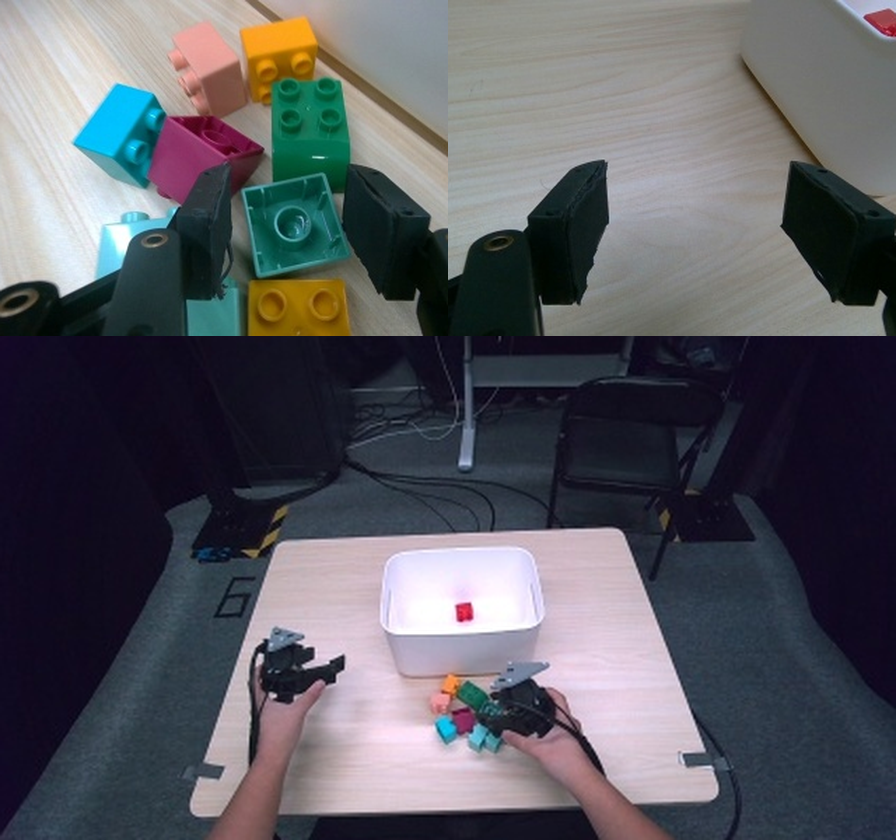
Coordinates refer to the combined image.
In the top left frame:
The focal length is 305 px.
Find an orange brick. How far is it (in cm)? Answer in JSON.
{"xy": [280, 56], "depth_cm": 13.2}
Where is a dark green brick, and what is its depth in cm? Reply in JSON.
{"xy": [311, 131], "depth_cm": 12.5}
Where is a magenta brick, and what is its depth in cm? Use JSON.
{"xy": [200, 155], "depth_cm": 11.3}
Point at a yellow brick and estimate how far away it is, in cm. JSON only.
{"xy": [298, 308], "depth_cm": 9.4}
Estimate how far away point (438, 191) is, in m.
0.13
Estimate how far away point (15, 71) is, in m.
0.18
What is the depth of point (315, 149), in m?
0.12
